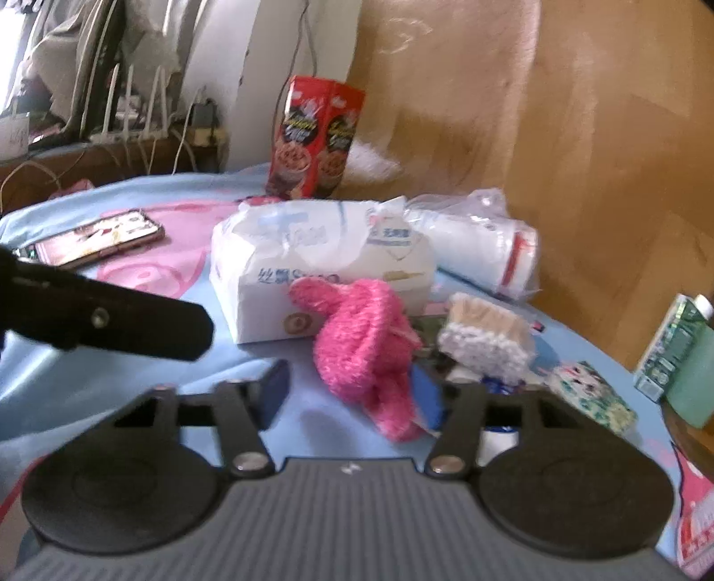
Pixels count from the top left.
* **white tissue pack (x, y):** (312, 263)
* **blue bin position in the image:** blue bin not visible
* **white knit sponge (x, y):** (486, 339)
